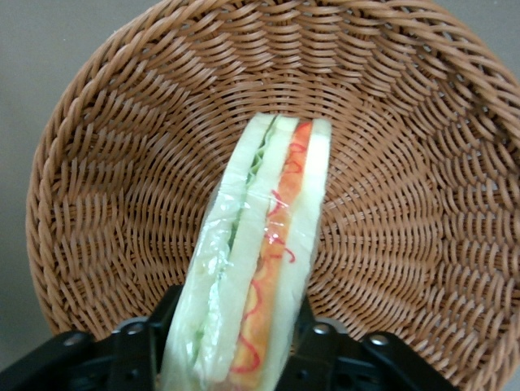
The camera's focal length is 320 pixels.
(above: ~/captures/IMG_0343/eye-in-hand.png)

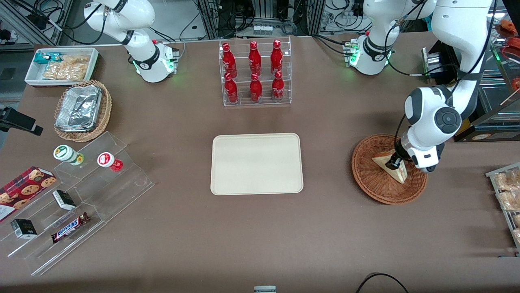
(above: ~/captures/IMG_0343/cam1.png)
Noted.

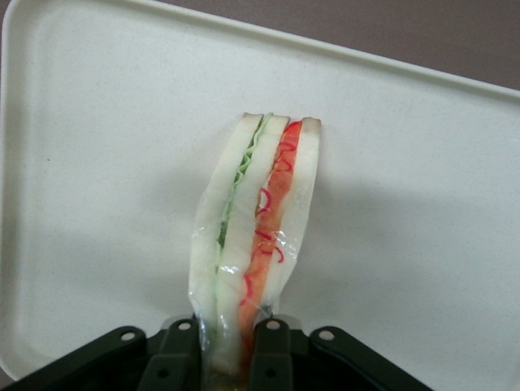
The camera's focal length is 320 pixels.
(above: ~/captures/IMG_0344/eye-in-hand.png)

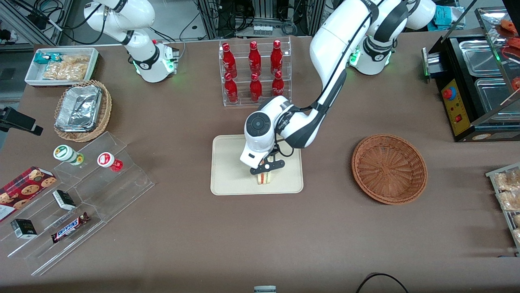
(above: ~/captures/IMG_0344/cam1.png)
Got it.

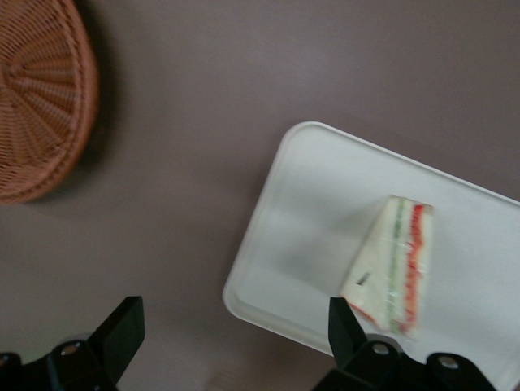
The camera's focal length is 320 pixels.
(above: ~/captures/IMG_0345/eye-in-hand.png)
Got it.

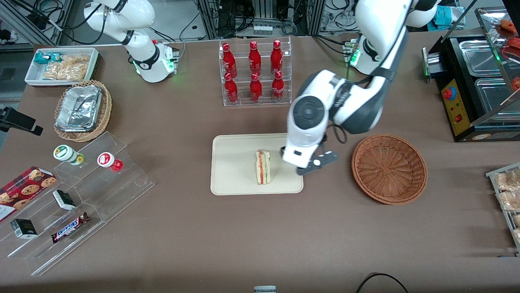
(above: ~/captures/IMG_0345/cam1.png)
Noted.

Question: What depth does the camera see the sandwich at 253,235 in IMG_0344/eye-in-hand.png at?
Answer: Roughly 13.2 cm from the viewpoint.

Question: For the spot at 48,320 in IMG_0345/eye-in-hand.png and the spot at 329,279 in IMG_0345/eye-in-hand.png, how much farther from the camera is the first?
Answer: The spot at 48,320 in IMG_0345/eye-in-hand.png sits 7.5 cm further back.

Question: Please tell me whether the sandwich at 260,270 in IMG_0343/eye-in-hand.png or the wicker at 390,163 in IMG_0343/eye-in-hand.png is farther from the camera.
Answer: The wicker is further away.

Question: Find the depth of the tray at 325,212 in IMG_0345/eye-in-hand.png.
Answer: Roughly 37.2 cm.

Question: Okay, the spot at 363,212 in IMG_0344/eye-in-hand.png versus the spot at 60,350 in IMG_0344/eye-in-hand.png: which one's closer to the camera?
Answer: The spot at 363,212 in IMG_0344/eye-in-hand.png, I think.

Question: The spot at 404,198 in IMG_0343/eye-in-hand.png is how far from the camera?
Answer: It's 20.9 cm away.

